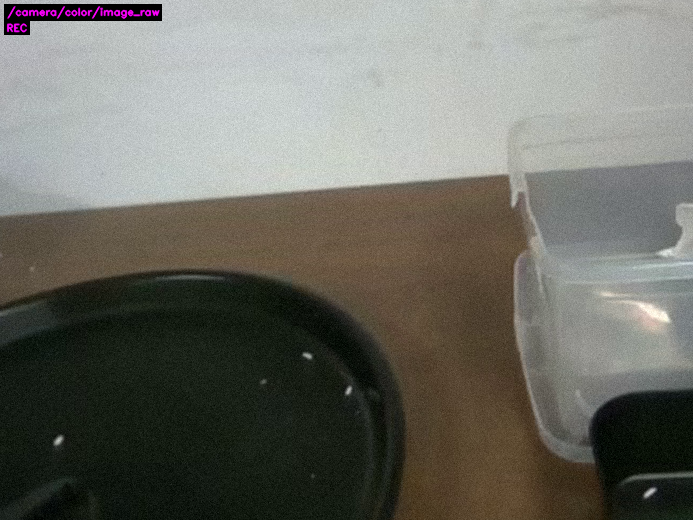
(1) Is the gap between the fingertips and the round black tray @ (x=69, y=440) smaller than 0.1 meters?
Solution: Nope
